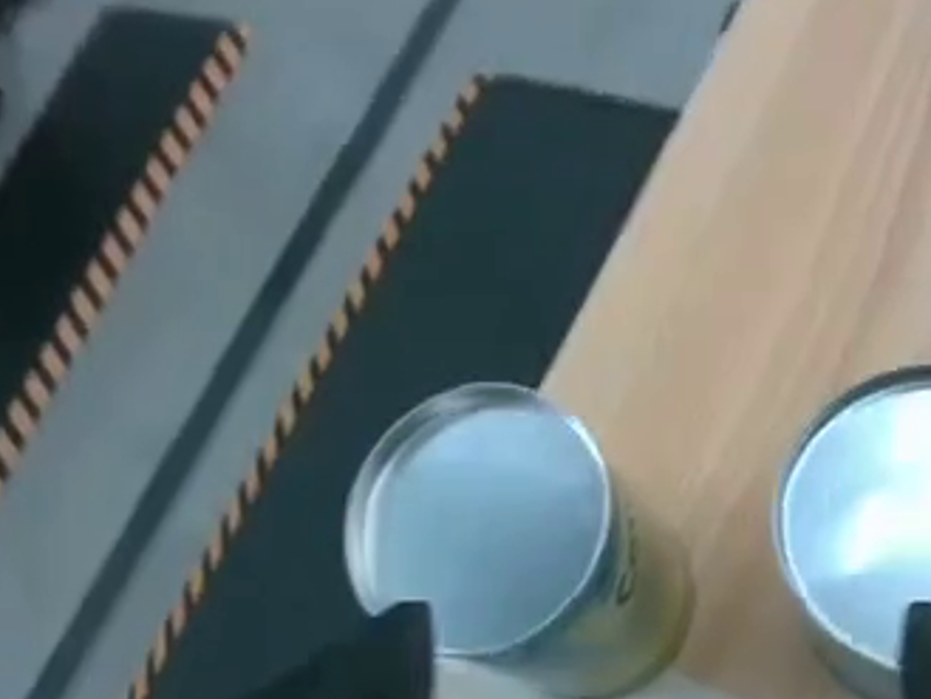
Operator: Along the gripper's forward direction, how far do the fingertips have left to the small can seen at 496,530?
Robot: Close to 9.7 cm.
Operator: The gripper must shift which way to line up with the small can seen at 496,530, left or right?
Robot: For the small can seen at 496,530, it's left.
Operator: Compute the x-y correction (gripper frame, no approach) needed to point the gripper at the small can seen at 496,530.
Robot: Move the gripper 3.2 cm to the left and 2.7 cm down.
